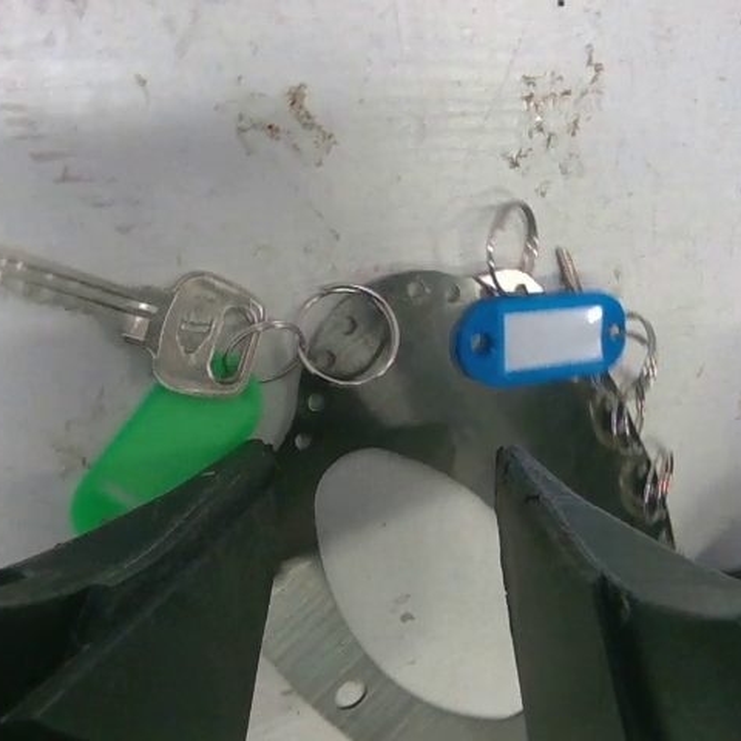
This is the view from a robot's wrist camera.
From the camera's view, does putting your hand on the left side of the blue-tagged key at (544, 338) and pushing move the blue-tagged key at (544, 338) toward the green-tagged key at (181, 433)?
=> no
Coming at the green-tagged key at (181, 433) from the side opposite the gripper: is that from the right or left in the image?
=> left
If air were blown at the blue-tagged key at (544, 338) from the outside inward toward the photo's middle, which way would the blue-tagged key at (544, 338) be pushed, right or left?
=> left
